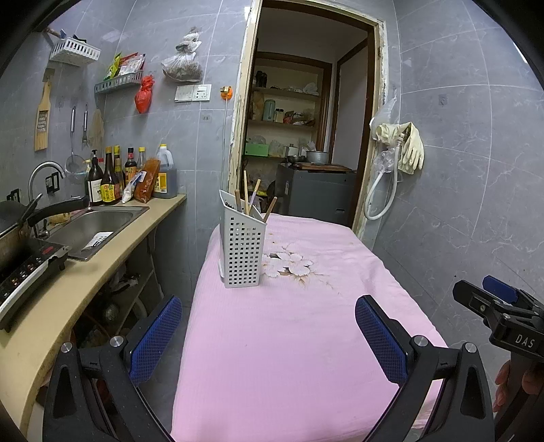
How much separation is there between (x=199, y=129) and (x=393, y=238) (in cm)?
110.8

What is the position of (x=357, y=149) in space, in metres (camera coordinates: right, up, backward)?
(0.685, 0.675, -1.408)

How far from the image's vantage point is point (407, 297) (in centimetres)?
40.5

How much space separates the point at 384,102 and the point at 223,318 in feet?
3.960

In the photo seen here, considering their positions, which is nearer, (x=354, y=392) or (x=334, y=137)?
(x=354, y=392)

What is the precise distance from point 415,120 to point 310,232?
2.652 ft

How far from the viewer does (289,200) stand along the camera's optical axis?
4.638 feet

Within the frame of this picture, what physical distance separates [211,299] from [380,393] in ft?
1.076

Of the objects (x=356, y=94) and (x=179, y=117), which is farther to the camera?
(x=356, y=94)

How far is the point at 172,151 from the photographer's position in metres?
0.871

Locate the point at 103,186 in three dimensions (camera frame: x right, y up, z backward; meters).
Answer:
(-0.732, 0.226, -0.691)

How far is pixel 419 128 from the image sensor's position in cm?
70.6

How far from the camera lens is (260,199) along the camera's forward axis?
2.029 metres

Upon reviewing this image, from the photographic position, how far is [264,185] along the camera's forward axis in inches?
85.49

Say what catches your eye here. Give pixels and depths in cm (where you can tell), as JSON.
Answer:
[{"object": "grey tiled wall", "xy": [459, 204]}, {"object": "induction cooker", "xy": [24, 271]}, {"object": "sink", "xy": [92, 224], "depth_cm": 67.8}, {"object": "counter", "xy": [68, 295]}, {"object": "white perforated utensil holder", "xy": [243, 251], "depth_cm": 37.5}, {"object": "doorway", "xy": [305, 136], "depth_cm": 212.0}]

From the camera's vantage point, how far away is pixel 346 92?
1490mm

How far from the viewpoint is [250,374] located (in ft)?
0.775

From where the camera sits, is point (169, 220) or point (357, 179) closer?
point (169, 220)
